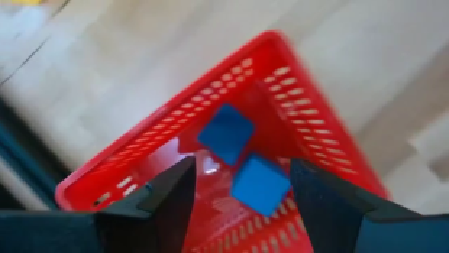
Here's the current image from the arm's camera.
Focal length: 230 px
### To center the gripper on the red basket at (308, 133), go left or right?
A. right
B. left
A

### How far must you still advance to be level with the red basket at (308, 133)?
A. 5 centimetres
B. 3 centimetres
A

